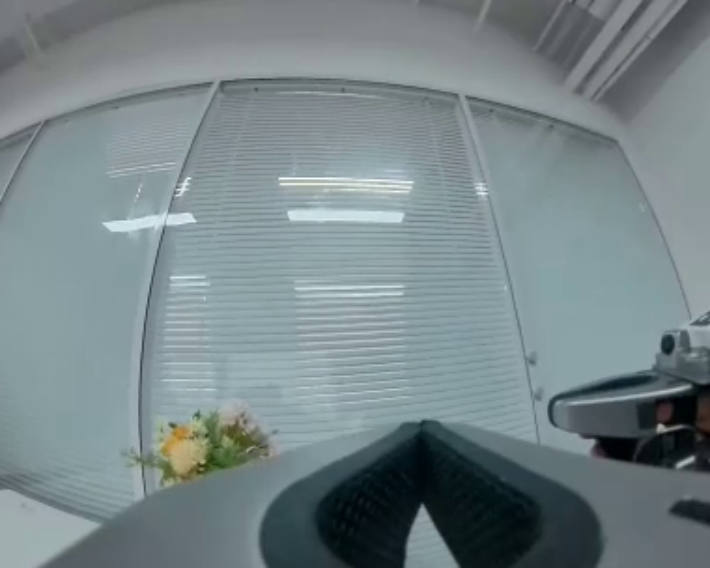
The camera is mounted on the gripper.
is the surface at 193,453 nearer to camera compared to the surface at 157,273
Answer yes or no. yes
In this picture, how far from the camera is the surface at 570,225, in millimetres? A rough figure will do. Depth: 816 mm.
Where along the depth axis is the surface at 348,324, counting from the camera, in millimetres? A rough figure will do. It's roughly 683 mm from the lens.
